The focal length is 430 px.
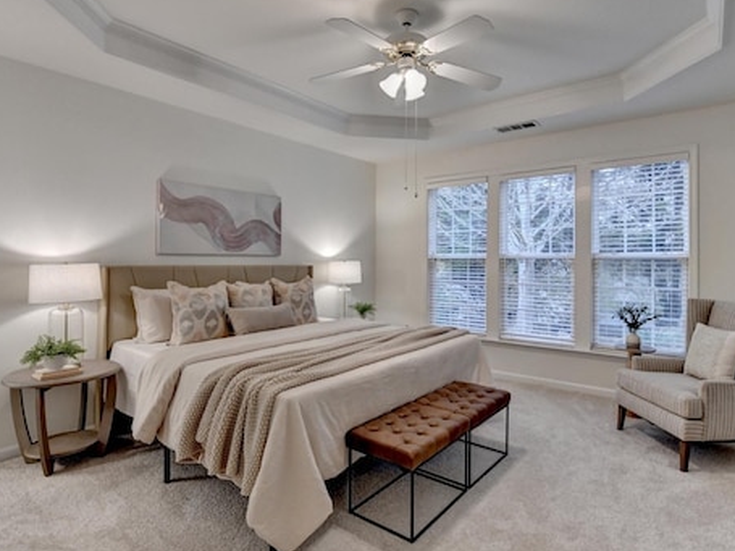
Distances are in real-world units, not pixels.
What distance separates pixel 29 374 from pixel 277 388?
196 cm

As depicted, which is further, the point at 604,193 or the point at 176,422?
the point at 604,193

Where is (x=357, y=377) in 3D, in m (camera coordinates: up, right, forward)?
(-0.57, -0.04, 2.44)

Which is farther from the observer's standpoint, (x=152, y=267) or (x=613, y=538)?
(x=152, y=267)

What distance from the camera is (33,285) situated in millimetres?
3062

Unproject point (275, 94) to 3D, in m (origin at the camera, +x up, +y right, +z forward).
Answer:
(1.67, -0.81, 4.06)

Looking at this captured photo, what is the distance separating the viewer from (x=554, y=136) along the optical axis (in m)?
4.39

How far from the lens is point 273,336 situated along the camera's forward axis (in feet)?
11.5

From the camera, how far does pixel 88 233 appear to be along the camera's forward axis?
3602 mm

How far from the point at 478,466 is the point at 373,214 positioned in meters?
3.93

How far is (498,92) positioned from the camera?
3.92 m

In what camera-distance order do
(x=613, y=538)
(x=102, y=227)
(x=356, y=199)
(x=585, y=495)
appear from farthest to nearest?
1. (x=356, y=199)
2. (x=102, y=227)
3. (x=585, y=495)
4. (x=613, y=538)

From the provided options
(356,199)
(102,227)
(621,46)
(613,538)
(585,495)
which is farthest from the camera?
(356,199)

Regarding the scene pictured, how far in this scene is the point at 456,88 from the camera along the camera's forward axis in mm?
3848

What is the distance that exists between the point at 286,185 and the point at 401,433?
136 inches

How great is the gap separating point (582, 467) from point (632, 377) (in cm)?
88

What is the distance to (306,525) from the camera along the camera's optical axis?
2048 mm

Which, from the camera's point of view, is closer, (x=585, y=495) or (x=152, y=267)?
(x=585, y=495)

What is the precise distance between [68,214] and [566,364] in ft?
15.2

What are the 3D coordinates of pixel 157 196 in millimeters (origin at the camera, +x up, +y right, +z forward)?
(692, -1784, 3968)

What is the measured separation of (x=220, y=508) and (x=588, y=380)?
11.5 ft

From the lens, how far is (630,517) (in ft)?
7.08

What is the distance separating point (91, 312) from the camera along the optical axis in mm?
3608
